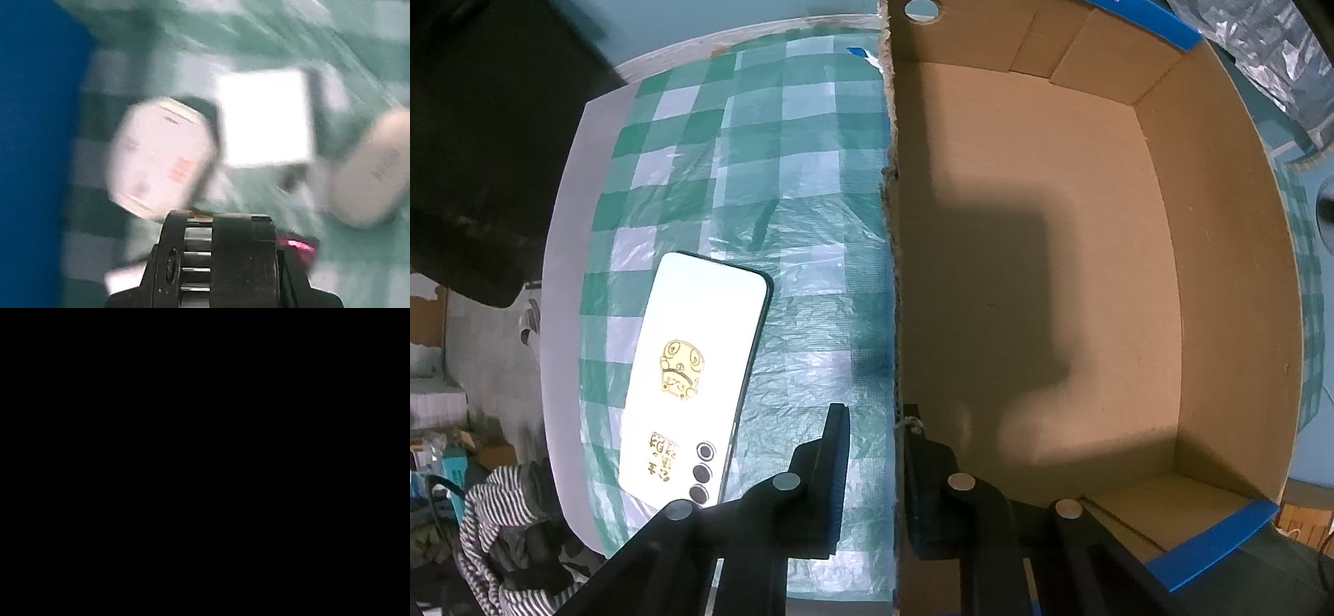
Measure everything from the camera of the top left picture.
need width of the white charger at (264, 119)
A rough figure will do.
5 cm.

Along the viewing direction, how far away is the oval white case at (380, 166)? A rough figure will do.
21 cm.

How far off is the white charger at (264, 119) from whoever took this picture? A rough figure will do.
22 cm.

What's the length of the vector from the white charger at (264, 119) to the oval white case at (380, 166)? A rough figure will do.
7 cm.

